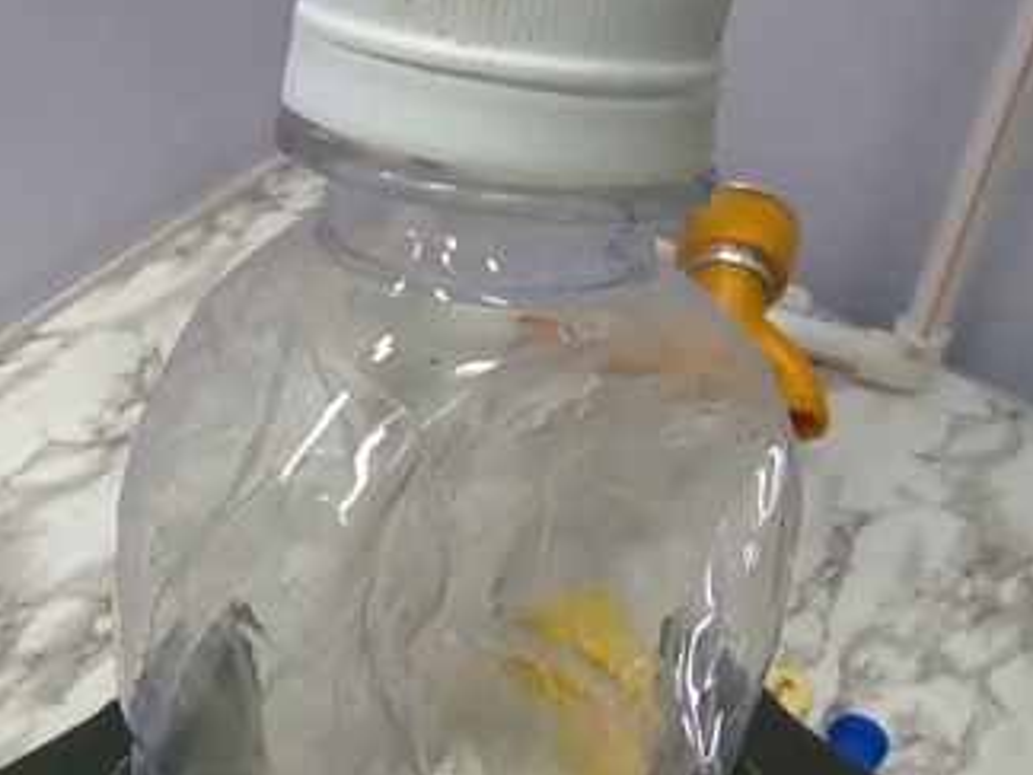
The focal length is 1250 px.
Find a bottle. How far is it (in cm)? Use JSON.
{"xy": [460, 508], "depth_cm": 8.7}
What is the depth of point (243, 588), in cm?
8.8
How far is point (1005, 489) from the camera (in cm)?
76.4
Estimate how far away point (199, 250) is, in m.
0.87
